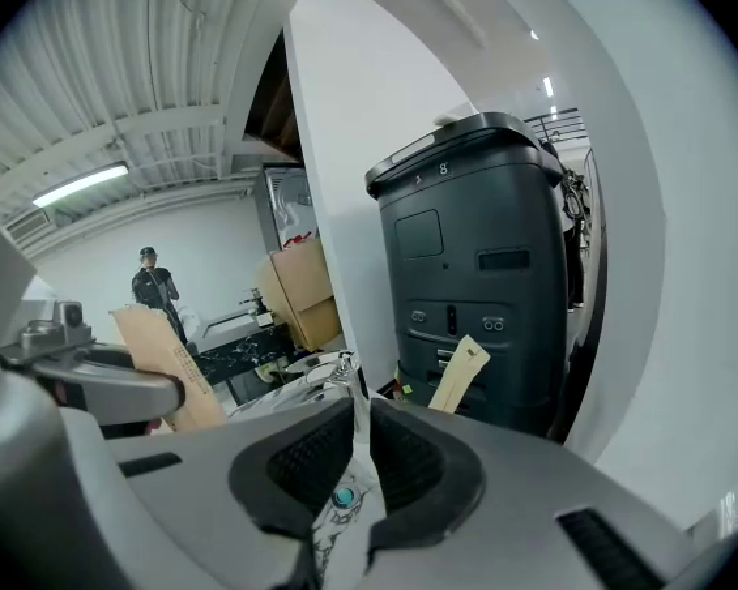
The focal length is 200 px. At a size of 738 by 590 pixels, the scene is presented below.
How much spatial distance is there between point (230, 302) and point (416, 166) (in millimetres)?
3322

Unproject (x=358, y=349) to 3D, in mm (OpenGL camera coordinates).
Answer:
(-46, -241, -855)

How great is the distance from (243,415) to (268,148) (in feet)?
9.071

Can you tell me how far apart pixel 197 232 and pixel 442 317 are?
3611 mm

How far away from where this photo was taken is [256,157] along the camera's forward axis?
2.159 m

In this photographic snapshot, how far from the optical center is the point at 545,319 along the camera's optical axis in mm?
375

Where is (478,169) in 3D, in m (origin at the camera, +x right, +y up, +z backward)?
(0.256, 0.293, -0.385)

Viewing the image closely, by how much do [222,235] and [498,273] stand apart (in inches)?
141.45

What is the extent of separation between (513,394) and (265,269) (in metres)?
1.039

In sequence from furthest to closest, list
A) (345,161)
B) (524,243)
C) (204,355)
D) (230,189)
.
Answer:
(230,189) > (345,161) > (204,355) > (524,243)

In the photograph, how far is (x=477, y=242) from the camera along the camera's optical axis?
0.437 meters

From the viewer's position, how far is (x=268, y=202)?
1.411 m

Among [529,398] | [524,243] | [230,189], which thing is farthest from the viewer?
[230,189]

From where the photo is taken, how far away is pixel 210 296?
2595 millimetres

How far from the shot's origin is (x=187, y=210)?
7.559ft

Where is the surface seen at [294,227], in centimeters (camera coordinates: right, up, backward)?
(-60.4, 55.3, -150.7)

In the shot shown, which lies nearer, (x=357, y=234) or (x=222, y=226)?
(x=357, y=234)

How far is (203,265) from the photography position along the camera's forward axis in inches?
99.03

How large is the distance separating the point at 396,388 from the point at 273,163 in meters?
1.866

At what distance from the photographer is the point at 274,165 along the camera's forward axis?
1.373m

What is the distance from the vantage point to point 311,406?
9.2 cm

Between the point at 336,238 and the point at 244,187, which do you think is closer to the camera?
the point at 336,238

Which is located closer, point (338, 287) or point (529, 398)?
point (529, 398)
